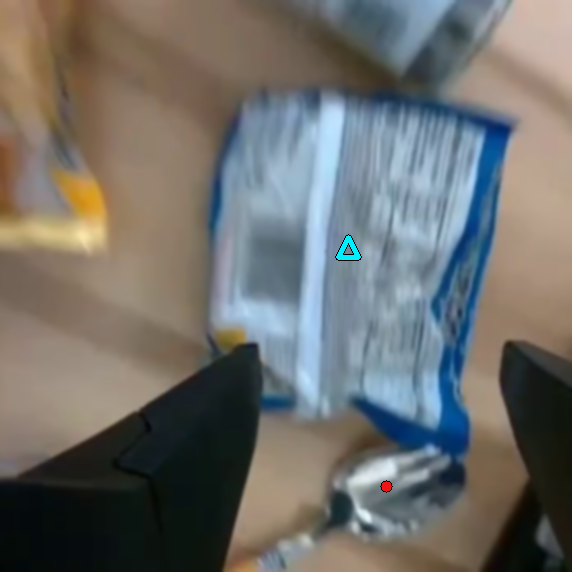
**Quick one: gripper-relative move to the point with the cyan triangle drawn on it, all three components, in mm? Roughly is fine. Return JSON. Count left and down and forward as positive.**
{"left_mm": 9, "down_mm": -1, "forward_mm": 89}

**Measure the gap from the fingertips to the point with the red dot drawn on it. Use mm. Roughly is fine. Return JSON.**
{"value_mm": 133}

